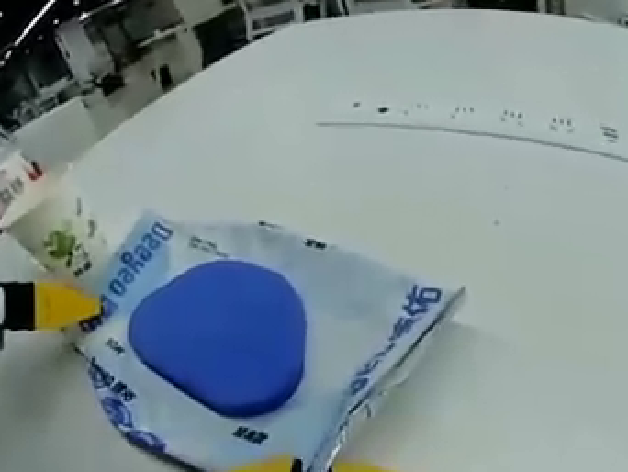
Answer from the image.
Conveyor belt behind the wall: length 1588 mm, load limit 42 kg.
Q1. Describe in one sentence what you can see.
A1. A smooth, rounded blue object rests on a light blue and white printed packet on a white table, with yellow gripper tips at the edges of the view and a cluttered room behind.

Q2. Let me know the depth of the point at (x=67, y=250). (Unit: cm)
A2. 22.9 cm

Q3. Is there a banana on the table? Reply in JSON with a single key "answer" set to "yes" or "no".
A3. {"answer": "no"}

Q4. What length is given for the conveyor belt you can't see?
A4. 1588 mm

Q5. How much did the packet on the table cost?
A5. I can't tell the packet's price from a photo.

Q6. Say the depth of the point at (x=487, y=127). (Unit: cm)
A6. 26.9 cm

